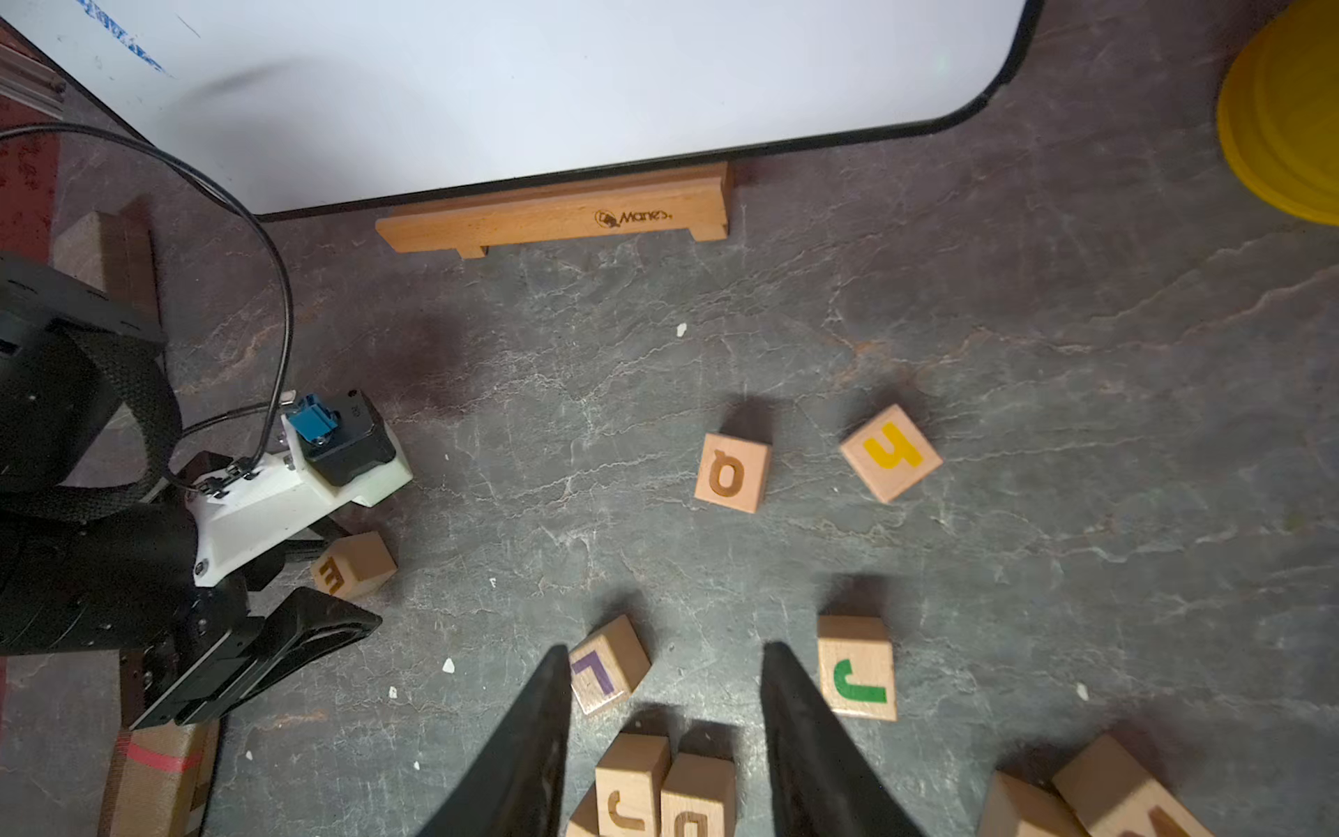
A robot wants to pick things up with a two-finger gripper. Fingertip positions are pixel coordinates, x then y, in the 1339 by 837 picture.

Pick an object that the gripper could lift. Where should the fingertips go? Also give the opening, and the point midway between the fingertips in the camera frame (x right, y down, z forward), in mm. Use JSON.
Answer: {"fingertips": [[795, 651], [914, 660]], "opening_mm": 51, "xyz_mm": [89, 107, 218]}

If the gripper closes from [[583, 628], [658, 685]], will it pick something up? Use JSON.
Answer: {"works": true}

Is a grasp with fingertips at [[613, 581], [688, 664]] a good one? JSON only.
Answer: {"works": false, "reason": "slips"}

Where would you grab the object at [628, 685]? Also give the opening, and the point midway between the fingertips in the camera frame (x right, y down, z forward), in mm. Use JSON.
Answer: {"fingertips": [[582, 614], [649, 704]], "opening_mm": 55, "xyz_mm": [-25, 125, 253]}

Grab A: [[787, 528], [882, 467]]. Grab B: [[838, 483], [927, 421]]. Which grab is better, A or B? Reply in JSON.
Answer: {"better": "B", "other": "finger_hits_object"}

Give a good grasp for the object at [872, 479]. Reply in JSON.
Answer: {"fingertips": [[835, 487], [930, 416]]}

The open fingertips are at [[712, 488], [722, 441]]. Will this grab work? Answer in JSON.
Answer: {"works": false, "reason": "too_narrow"}

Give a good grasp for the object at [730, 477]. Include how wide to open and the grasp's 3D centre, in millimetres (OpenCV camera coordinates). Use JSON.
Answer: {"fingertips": [[690, 458], [789, 482]], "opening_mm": 51, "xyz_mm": [39, 29, 240]}

